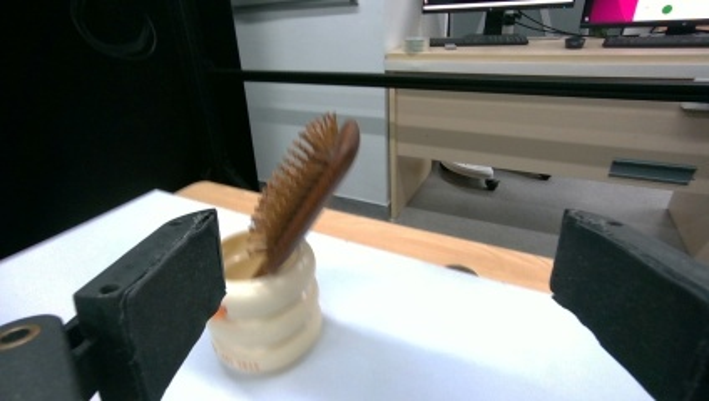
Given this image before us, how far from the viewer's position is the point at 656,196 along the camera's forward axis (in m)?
1.77

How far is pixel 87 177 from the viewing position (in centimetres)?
133.6

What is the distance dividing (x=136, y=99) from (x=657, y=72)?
1.74 m

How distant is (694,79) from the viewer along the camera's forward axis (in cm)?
97.3

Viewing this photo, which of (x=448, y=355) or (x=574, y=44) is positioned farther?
(x=574, y=44)

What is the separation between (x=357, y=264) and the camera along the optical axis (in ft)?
1.47

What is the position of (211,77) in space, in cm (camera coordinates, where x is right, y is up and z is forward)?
(-57.2, 49.2, 145.6)

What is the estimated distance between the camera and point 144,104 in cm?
143.5

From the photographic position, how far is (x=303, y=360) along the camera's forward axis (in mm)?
330

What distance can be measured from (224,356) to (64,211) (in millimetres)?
1356

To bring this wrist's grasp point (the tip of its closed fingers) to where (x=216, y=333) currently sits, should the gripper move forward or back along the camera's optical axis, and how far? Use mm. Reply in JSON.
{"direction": "forward", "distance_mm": 193}

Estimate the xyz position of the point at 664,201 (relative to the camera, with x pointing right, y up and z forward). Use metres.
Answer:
(1.483, -0.008, 1.717)

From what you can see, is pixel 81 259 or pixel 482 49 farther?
pixel 482 49

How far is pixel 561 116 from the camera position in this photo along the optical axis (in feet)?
4.01

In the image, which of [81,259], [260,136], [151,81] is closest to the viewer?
[81,259]

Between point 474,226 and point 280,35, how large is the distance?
117.3 cm

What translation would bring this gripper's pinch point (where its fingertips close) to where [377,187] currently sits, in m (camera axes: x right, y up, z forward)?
(0.098, 0.060, 1.552)

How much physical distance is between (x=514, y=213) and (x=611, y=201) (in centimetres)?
50.2

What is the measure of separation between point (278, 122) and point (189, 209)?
1209 mm

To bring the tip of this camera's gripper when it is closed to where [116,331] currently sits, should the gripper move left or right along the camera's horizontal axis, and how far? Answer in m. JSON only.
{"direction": "left", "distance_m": 0.048}

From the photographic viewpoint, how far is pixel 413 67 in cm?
130.6

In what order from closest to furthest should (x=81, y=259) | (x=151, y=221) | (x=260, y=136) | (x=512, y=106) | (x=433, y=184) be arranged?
1. (x=81, y=259)
2. (x=151, y=221)
3. (x=512, y=106)
4. (x=260, y=136)
5. (x=433, y=184)

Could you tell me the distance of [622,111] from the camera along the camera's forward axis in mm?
1130

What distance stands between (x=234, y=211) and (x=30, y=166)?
1.06m

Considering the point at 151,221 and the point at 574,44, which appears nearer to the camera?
the point at 151,221

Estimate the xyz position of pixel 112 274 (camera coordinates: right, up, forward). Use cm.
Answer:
(-4.3, -1.3, 6.5)

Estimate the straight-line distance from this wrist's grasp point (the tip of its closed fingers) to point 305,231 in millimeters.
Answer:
151
